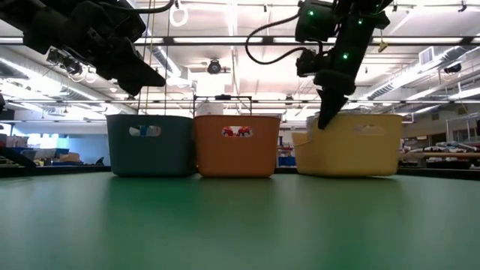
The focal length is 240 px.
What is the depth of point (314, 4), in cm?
44.1
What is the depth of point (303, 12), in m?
0.43
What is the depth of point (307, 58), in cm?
43.6
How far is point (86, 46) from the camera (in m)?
0.35
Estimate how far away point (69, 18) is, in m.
0.28
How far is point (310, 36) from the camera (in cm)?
45.3
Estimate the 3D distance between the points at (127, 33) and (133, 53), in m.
0.06
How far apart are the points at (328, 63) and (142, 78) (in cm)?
31.4
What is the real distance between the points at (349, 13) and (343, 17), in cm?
1.6
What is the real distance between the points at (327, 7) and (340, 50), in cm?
7.9
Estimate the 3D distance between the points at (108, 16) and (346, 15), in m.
0.38
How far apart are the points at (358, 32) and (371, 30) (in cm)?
2.5
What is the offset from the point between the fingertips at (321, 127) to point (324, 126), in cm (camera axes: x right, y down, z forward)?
0.3, -0.3, -0.8
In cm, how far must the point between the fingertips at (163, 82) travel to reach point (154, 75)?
1.6
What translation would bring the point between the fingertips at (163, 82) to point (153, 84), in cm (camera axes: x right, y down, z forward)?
-1.7, 0.3, 0.3
